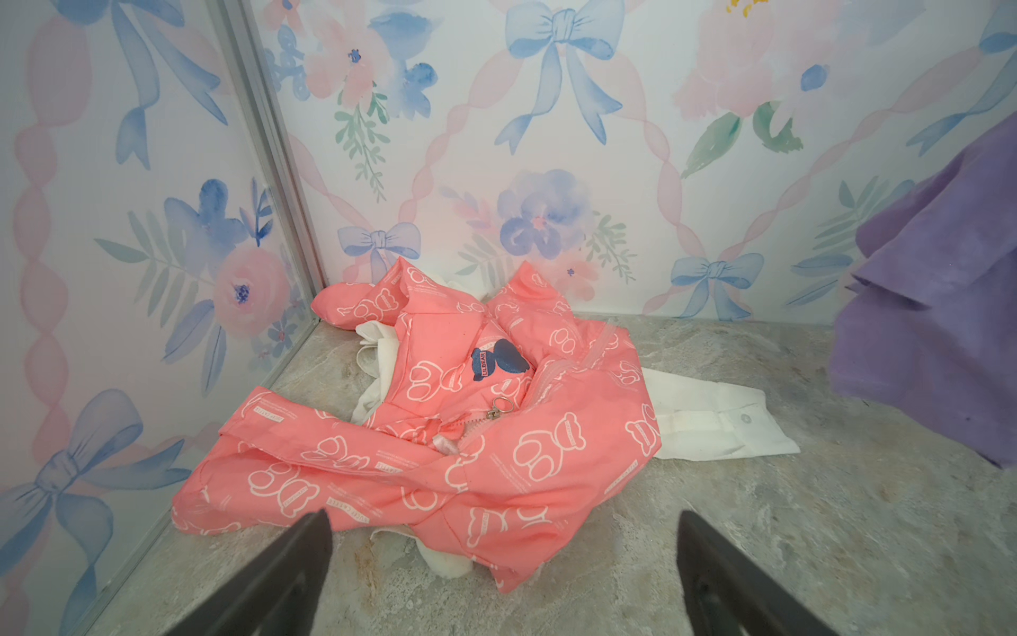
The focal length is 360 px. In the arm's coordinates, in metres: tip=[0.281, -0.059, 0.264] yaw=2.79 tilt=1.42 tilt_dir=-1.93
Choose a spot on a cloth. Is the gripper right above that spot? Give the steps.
Cloth: at (496, 504)
Going straight down, the gripper lands: below the picture
Error right in the picture ≈ 0.005 m
Error up in the picture ≈ 0.106 m
Picture right, in the arm's axes = (cos(yaw), sin(yaw)) = (cos(2.79), sin(2.79)) = (-0.939, 0.344)
Picture up, in the arm's axes = (-sin(yaw), cos(yaw)) = (-0.344, -0.939)
Move = error right · picture right + error up · picture up = 0.005 · (-0.939, 0.344) + 0.106 · (-0.344, -0.939) = (-0.041, -0.098) m
Target = tip + move = (0.281, -0.059) + (-0.041, -0.098) = (0.240, -0.157) m
Length of the move = √((-0.041)² + (-0.098)²) = 0.106 m
Lined up (within 0.02 m)? 0.106 ≥ 0.02, so no
